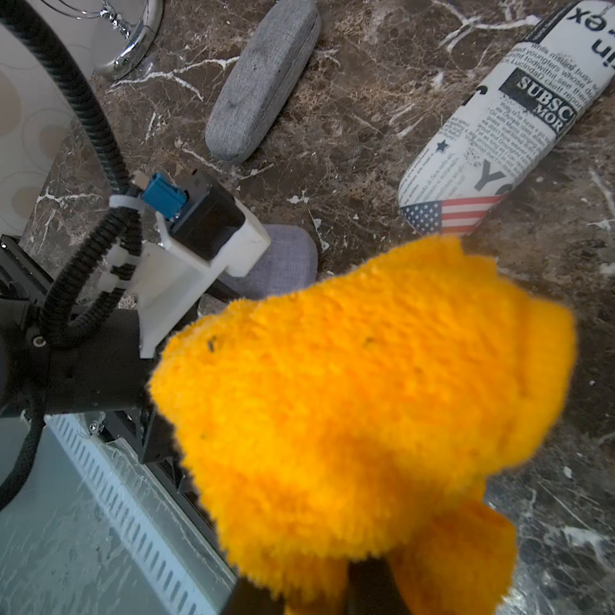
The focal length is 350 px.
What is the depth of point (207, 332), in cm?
7.6
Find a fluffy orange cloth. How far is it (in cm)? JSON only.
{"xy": [355, 398], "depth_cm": 6.5}
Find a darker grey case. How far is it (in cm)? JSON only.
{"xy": [266, 80], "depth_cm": 32.4}
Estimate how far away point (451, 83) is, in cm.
27.4
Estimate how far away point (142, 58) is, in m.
0.505
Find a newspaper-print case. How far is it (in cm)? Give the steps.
Position in the image: (517, 121)
Edges: (479, 84), (551, 150)
Apparent size = √((551 − 479)² + (150 − 84)²) = 98 px
Actual size ≈ 6.0 cm
Distance = focal length × actual size ÷ apparent size = 350 × 6.0 ÷ 98 = 21.4 cm
